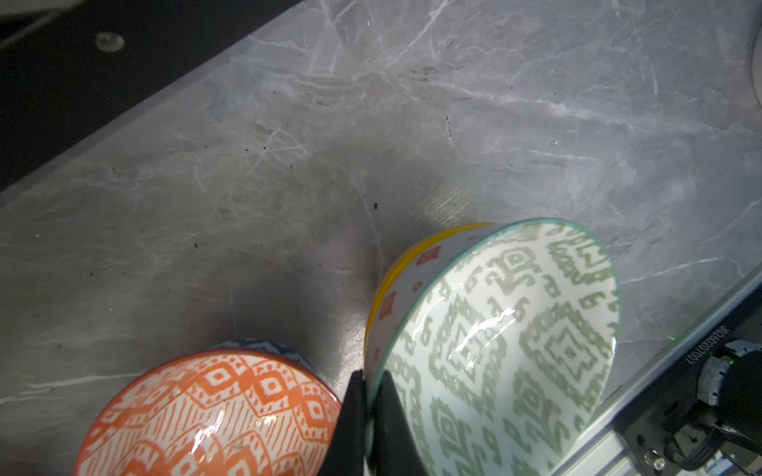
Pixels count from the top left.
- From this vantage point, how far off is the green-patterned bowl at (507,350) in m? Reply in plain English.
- Approximately 0.133 m.
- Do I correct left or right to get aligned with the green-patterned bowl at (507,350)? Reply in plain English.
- Hmm, right.
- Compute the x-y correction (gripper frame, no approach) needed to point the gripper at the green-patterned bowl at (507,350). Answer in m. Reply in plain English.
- Move the gripper 0.069 m to the right and 0.021 m down.
